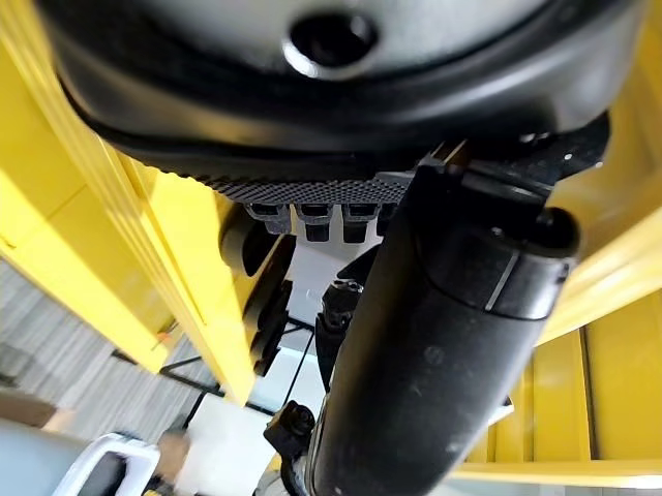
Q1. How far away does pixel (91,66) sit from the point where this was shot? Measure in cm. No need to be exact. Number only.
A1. 5

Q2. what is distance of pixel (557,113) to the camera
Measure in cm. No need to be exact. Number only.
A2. 5

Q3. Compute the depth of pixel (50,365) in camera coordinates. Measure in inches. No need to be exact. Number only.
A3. 38

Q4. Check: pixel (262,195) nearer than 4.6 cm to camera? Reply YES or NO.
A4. NO

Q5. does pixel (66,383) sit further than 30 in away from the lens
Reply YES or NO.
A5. YES

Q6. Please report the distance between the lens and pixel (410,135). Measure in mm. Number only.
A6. 54

